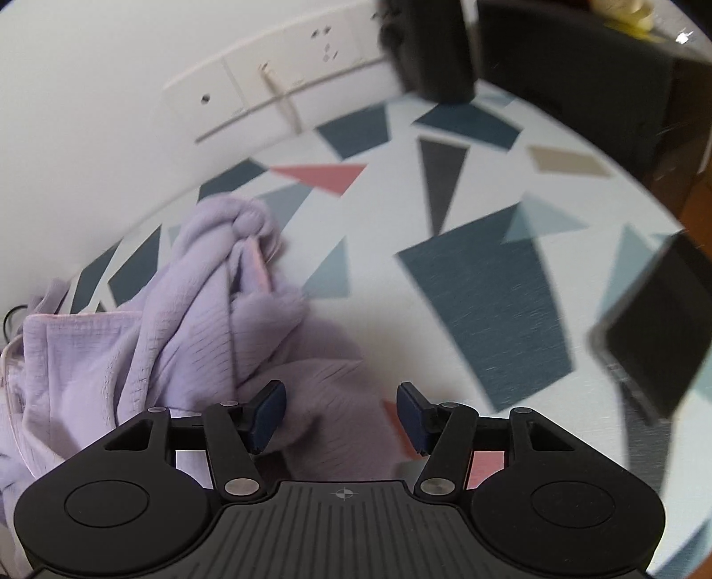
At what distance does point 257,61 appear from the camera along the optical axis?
335 mm

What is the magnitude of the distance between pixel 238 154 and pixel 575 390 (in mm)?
480

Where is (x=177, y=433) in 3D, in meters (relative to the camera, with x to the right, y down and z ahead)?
(-0.046, 0.035, 0.083)

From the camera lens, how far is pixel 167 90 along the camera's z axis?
32.5cm

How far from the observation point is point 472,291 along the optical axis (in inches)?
8.71

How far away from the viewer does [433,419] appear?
0.313ft

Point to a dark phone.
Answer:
[654,339]

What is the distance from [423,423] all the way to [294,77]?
44.6 cm

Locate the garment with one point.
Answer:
(187, 339)

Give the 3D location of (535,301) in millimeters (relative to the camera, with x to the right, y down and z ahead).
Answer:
(135, -5, 200)

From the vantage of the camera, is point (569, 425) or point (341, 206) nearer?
point (569, 425)

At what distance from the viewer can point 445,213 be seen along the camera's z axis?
10.49 inches

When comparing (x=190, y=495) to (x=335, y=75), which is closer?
(x=190, y=495)

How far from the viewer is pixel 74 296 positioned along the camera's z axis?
1.384 feet

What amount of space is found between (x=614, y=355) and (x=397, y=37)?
1.457 feet

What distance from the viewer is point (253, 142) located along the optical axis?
425mm

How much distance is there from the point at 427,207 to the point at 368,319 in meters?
0.119

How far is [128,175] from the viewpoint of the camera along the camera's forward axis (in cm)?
39.2

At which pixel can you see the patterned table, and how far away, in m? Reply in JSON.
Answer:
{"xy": [467, 285], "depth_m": 0.224}

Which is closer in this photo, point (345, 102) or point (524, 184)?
point (524, 184)

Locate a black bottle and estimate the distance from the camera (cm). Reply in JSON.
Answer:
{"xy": [427, 49], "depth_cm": 31.0}
